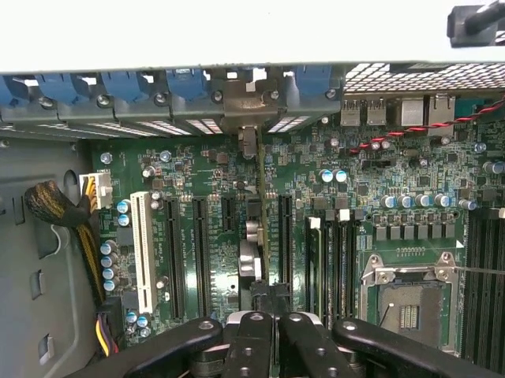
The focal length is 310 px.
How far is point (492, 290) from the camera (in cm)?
23.8
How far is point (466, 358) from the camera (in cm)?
24.3
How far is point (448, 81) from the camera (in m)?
0.164
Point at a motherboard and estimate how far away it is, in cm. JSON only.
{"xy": [367, 231], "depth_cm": 23.1}
